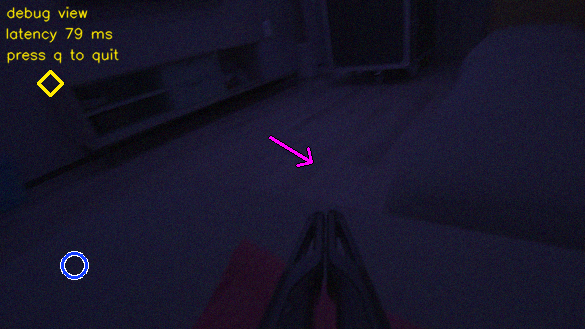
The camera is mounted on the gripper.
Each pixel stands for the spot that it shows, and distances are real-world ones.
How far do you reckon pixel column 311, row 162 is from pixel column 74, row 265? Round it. 108 centimeters
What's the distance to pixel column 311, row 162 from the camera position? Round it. 137 centimeters
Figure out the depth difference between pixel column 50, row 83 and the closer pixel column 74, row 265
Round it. 144 centimeters
